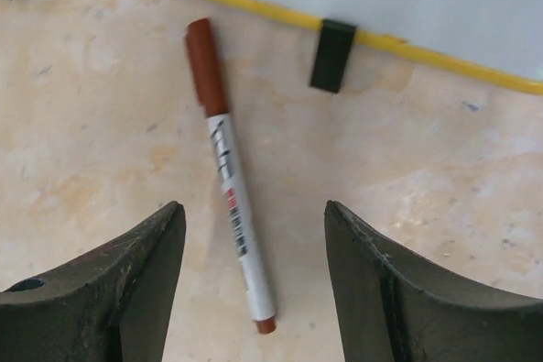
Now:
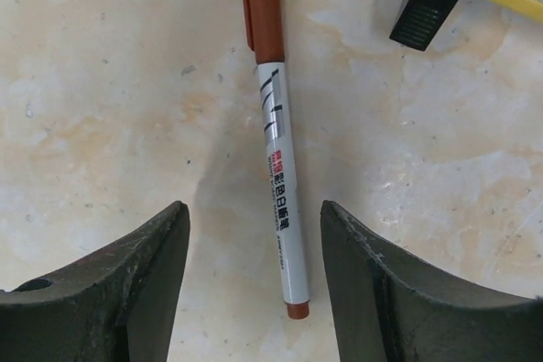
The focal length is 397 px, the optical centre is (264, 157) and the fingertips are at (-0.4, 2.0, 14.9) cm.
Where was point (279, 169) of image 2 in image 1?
[234, 204]
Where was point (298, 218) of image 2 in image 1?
[255, 245]
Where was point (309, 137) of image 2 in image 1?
[258, 173]
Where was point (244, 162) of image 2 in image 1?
[206, 201]
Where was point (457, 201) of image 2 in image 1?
[393, 215]
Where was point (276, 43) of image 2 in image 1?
[219, 98]
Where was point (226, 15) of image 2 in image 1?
[178, 79]
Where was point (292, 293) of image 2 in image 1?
[259, 311]
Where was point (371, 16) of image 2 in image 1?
[297, 68]
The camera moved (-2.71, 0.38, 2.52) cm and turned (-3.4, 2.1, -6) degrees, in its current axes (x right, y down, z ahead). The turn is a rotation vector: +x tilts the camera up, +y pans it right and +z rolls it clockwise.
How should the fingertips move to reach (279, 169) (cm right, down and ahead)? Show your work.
Same point in image 1: (234, 204)
Lens distortion: small
With the camera's turn undone = (234, 204) rotated by (3.4, -2.1, 6) degrees = (216, 176)
Parallax in x = 216 - 279 = -63 px
Pixels from centre = 216 - 264 = -48 px
Depth = (focal length * move right - pixels from centre * move ahead) / parallax = (397 * (-2.71) - (-48) * 2.52) / (-63) = (-1075.87 - (-120.96)) / (-63) = -954.91 / (-63) = 15.2 cm
Right of the camera = (x - centre x) * depth / focal length = (279 - 264) * 15.2 / 397 = 0.6 cm
Down from the camera = (y - centre y) * depth / focal length = (169 - 157) * 15.2 / 397 = 0.5 cm
Offset = (right, down, depth) - fingertips = (0.6, 0.5, 15.2) - (-0.4, 2.0, 14.9) = (1.0, -1.5, 0.3) cm
Would closing now pinch that exact spot? maybe
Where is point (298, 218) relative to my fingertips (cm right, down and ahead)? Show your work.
Same point in image 1: (255, 245)
Lens distortion: small
With the camera's turn undone = (255, 245) rotated by (3.4, -2.1, 6) degrees = (233, 219)
Parallax in x = 233 - 298 = -65 px
Pixels from centre = 233 - 264 = -31 px
Depth = (focal length * move right - pixels from centre * move ahead) / parallax = (397 * (-2.71) - (-31) * 2.52) / (-65) = (-1075.87 - (-78.12)) / (-65) = -997.75 / (-65) = 15.3 cm
Right of the camera = (x - centre x) * depth / focal length = (298 - 264) * 15.3 / 397 = 1.3 cm
Down from the camera = (y - centre y) * depth / focal length = (218 - 157) * 15.3 / 397 = 2.4 cm
Offset = (right, down, depth) - fingertips = (1.3, 2.4, 15.3) - (-0.4, 2.0, 14.9) = (1.7, 0.4, 0.4) cm
Would closing now pinch that exact spot? yes
